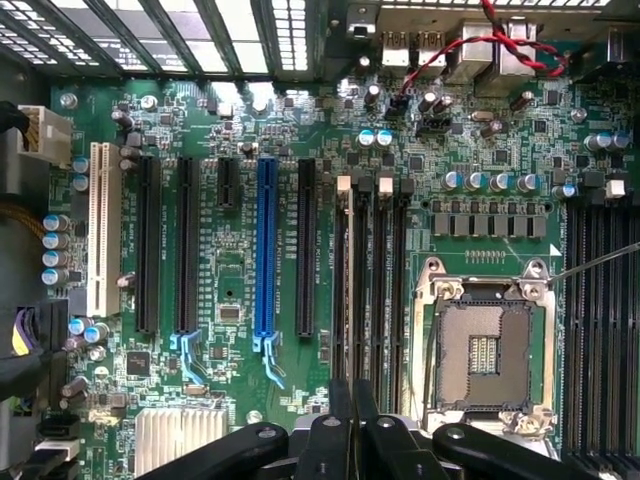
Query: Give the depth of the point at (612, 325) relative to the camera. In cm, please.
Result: 20.7
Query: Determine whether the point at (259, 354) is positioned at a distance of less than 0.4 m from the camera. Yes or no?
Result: yes
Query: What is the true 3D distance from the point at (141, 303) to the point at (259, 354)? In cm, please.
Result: 6.6
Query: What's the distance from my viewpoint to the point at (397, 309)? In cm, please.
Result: 20.7
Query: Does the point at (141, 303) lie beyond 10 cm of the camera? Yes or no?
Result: yes
